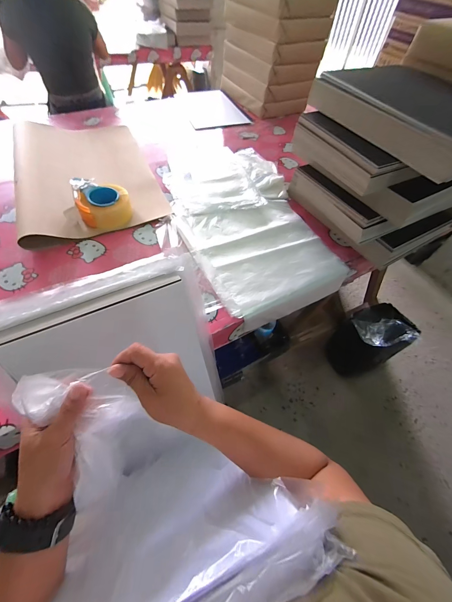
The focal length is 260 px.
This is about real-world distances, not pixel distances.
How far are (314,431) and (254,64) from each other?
1656 millimetres

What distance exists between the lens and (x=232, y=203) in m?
0.73

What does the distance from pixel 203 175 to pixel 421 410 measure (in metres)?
1.47

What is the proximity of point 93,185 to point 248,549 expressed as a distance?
0.80 m

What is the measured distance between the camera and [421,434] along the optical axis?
1210 millimetres

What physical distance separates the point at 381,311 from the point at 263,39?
1.22 m

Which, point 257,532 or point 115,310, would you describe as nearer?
point 257,532

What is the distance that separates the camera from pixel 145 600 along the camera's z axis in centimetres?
19.7

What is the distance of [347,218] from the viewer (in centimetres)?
61.5

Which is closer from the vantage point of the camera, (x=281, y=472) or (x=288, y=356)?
(x=281, y=472)

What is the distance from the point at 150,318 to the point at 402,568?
0.40m

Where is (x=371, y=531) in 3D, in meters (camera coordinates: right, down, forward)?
(0.125, 0.197, 0.218)

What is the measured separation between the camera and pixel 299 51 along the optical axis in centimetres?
98.4

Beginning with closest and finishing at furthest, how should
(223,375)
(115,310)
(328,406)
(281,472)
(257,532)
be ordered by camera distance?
(257,532) → (281,472) → (115,310) → (223,375) → (328,406)

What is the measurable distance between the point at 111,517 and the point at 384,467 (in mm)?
1313

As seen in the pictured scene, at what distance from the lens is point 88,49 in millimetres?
1258

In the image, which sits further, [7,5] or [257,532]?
[7,5]

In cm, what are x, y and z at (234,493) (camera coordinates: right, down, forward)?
(1.0, 22.4, 29.7)

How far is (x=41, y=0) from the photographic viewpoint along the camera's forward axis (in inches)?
42.07

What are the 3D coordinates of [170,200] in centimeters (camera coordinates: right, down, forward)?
(-16.4, -29.8, 75.7)

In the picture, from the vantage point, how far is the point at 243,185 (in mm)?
771

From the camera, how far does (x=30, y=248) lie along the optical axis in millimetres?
607

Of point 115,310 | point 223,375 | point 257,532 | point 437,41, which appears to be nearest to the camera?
point 257,532
